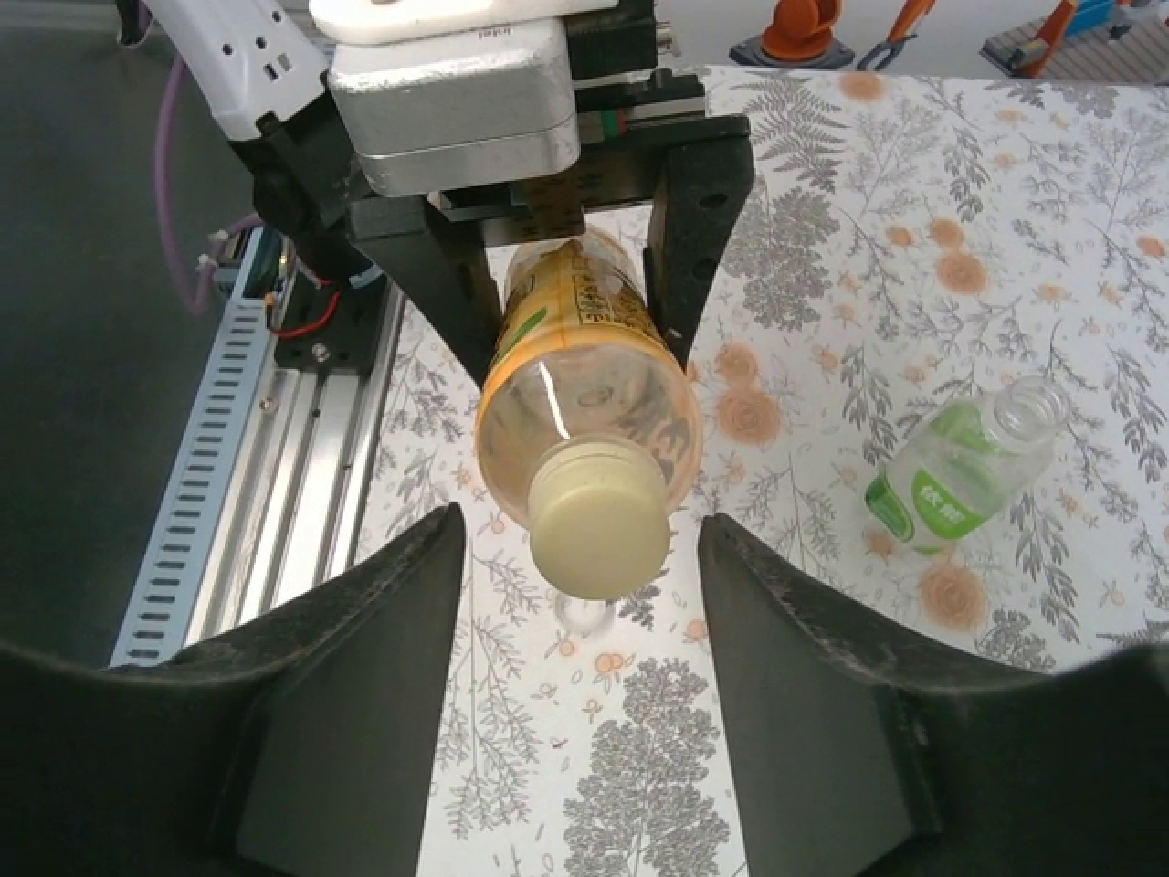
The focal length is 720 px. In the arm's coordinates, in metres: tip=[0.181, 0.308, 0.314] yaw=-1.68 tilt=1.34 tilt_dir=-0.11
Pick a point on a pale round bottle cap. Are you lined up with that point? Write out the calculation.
Pale round bottle cap: pixel (598, 516)
Where the gripper would land if lowered straight down: (579, 527)
Gap right in the image ~ 0.004 m
Gap up in the image ~ 0.000 m
Image right, in the arm's axes = (cos(yaw), sin(yaw)) = (cos(-1.68), sin(-1.68)) = (-0.109, -0.994)
Image up, in the arm's axes = (-sin(yaw), cos(yaw)) = (0.994, -0.109)
Move = gap right * image right + gap up * image up = 0.004 * (-0.109, -0.994) + 0.000 * (0.994, -0.109) = (0.000, -0.004) m
Goal = tip + move = (0.181, 0.308) + (0.000, -0.004) = (0.181, 0.304) m
Distance to move = sqrt(0.000**2 + (-0.004)**2) = 0.004 m
Lined up (within 0.02 m)? 0.004 < 0.02, so yes
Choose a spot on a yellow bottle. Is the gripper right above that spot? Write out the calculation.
Yellow bottle: pixel (590, 419)
Where the gripper would land if lowered straight down: (579, 527)
Gap right in the image ~ 0.003 m
Gap up in the image ~ 0.034 m
Image right, in the arm's axes = (cos(yaw), sin(yaw)) = (cos(-1.68), sin(-1.68)) = (-0.109, -0.994)
Image up, in the arm's axes = (-sin(yaw), cos(yaw)) = (0.994, -0.109)
Move = gap right * image right + gap up * image up = 0.003 * (-0.109, -0.994) + 0.034 * (0.994, -0.109) = (0.033, -0.007) m
Goal = tip + move = (0.181, 0.308) + (0.033, -0.007) = (0.214, 0.301) m
Distance to move = sqrt(0.033**2 + (-0.007)**2) = 0.034 m
Lined up (within 0.02 m)? 0.034 >= 0.02, so no
